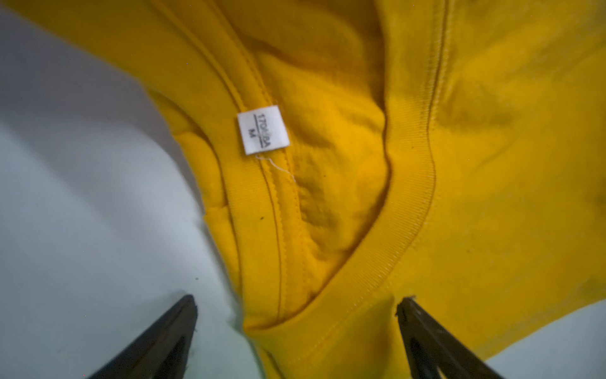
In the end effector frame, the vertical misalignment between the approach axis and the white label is 6.9 cm up.
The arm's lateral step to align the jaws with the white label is 1.4 cm left.
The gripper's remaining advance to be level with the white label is 2.1 cm.
